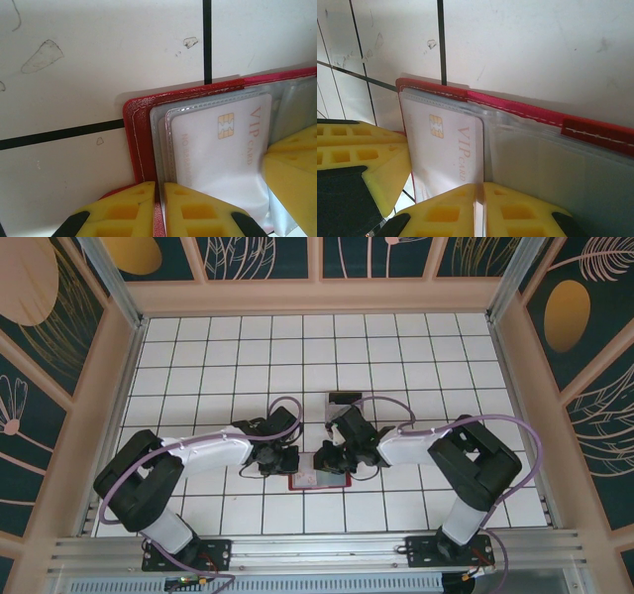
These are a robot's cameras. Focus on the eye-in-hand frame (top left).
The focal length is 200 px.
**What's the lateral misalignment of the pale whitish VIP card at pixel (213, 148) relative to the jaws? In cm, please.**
Probably 2.4 centimeters to the right.

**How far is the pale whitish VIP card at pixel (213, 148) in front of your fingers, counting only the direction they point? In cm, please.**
Something like 0.7 centimeters.

